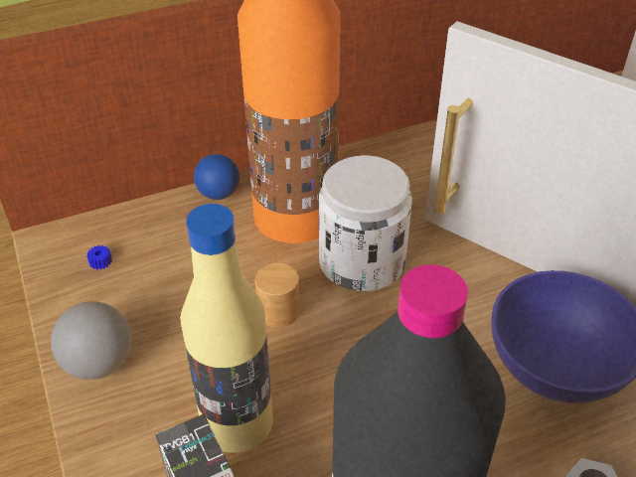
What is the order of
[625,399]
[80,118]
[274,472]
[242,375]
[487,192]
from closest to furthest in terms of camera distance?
[242,375], [274,472], [625,399], [487,192], [80,118]

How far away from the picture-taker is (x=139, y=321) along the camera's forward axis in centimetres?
74.5

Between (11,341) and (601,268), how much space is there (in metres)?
1.330

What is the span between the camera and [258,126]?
728 millimetres

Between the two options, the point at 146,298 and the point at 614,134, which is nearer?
the point at 614,134

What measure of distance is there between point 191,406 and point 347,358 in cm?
30.0

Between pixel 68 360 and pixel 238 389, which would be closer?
pixel 238 389

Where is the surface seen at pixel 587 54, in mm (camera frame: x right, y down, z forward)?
(394, -269, 1170)

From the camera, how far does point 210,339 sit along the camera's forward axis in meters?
0.548

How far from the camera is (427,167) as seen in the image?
0.903 meters

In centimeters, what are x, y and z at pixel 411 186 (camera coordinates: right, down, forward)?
(10.3, -5.7, 88.0)

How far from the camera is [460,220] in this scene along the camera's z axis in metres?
0.806

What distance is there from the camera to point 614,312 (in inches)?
27.74

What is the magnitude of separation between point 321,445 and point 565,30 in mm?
741

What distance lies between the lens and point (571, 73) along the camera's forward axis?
25.02 inches

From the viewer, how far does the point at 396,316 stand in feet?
1.228

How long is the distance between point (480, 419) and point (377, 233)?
339 millimetres
